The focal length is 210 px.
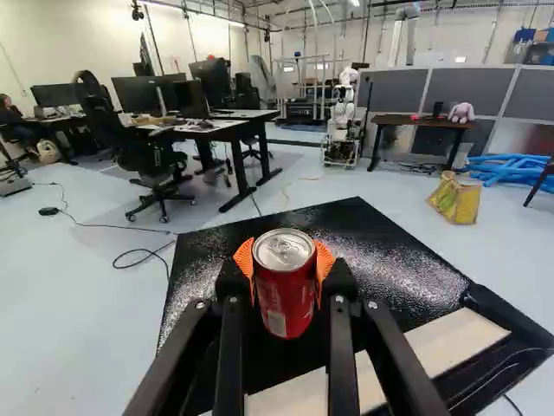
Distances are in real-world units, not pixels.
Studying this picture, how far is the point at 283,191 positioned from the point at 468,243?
1.742 meters

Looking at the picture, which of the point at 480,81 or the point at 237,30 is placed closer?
the point at 480,81

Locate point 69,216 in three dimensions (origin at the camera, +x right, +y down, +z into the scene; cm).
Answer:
(-226.2, 0.1, 211.4)

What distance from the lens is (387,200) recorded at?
7.124 feet

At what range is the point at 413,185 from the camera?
2445 millimetres

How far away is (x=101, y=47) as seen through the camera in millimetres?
3895

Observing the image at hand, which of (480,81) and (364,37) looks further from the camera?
(364,37)

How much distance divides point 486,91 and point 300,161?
2.419 m

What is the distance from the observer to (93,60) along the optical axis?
12.680 ft

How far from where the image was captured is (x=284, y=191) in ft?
8.035

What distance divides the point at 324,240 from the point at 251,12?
837.6 cm

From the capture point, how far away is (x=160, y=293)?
1.280 meters

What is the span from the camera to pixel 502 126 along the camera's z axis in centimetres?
249.0

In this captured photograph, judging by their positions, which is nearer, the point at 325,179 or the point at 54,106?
the point at 325,179

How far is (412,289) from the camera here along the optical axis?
0.315 meters

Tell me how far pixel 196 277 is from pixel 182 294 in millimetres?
34

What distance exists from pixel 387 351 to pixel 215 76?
8.149 feet

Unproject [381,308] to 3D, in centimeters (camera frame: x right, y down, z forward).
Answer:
(5.6, 5.4, 12.0)

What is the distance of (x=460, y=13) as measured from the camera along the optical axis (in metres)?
5.015

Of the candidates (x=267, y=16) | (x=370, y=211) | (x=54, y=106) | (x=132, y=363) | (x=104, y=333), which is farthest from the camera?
(x=267, y=16)

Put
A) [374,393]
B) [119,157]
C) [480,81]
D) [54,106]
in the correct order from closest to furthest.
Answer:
1. [374,393]
2. [119,157]
3. [480,81]
4. [54,106]

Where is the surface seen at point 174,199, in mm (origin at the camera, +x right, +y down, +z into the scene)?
(-1190, -175, 2210)

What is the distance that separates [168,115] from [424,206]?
2929 millimetres
